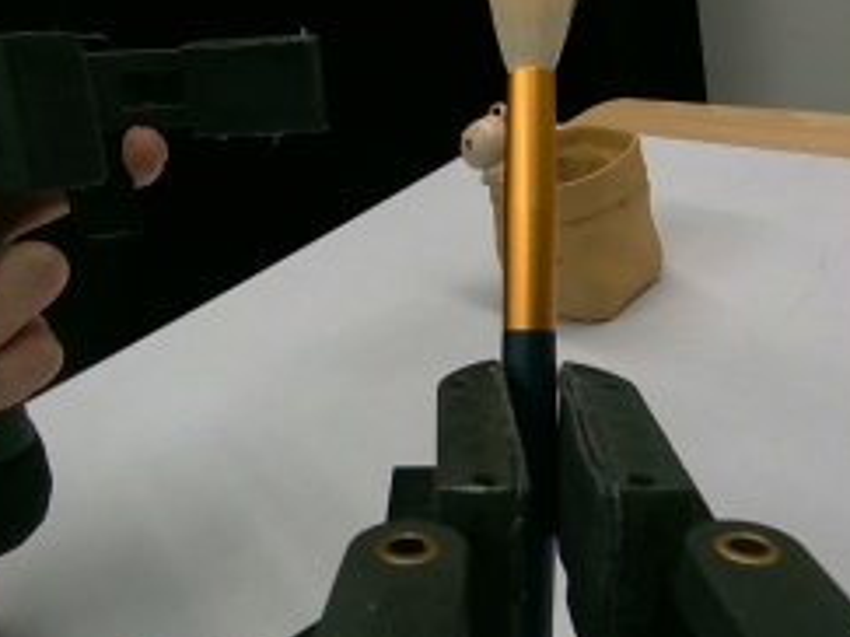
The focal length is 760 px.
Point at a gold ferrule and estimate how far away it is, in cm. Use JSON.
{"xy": [529, 215], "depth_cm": 8.3}
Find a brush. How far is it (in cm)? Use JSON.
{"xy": [540, 12], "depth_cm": 8.3}
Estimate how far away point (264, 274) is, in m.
0.572
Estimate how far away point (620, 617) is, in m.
0.075
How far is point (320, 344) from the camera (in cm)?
45.0
